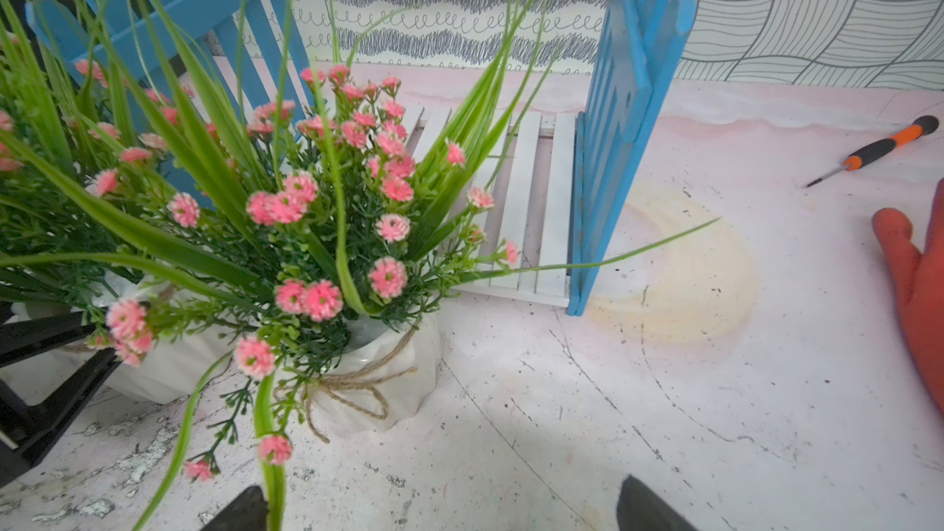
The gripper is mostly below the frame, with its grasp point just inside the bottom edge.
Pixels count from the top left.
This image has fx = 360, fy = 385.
In the gripper's forward direction, the gap from the tips to the white pot near 405,390 measures 9.2 centimeters.
The arm's lateral step to align the jaws with the white pot near 405,390 is 1.9 centimeters to the left.
